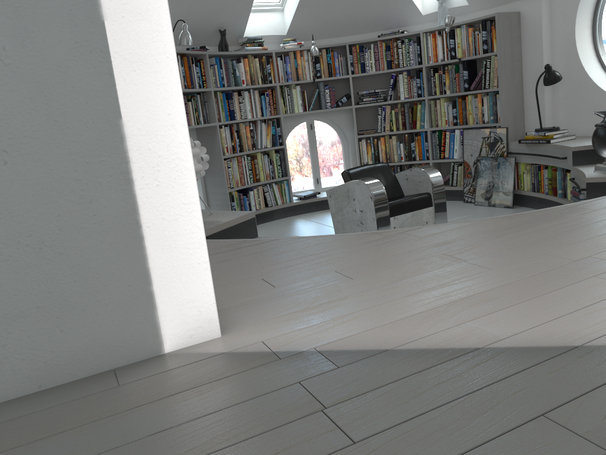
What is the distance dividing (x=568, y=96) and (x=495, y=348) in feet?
16.6

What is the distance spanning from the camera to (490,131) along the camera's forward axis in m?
5.82

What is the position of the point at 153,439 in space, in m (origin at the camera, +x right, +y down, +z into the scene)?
(-0.30, 0.45, 1.04)

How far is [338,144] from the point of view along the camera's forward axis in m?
34.0

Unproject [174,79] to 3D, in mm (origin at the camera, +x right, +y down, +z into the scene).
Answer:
(-330, -342, 1352)

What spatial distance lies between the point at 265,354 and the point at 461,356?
19.0 inches

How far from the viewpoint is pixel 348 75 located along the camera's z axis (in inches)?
258

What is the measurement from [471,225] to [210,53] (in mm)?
4256

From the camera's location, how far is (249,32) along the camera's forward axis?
20.9 feet

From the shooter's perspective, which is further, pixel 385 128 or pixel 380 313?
pixel 385 128

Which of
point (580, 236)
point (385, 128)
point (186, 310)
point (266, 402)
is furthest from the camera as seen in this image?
point (385, 128)

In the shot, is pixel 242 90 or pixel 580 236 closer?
pixel 580 236

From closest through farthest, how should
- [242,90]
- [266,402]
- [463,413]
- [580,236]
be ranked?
[463,413], [266,402], [580,236], [242,90]

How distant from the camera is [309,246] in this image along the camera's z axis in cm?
237

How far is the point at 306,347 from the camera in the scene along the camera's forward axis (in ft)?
4.45

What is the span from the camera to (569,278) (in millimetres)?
1603

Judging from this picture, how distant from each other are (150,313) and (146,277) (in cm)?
10

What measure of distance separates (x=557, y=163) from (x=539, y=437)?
4.65 metres

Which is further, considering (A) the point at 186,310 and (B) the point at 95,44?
(A) the point at 186,310

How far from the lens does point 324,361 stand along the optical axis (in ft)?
4.16

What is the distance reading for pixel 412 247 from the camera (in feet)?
7.02

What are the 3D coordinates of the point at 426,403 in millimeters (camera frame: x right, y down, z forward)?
(245, 382, 1044)

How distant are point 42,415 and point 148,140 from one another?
0.69 m
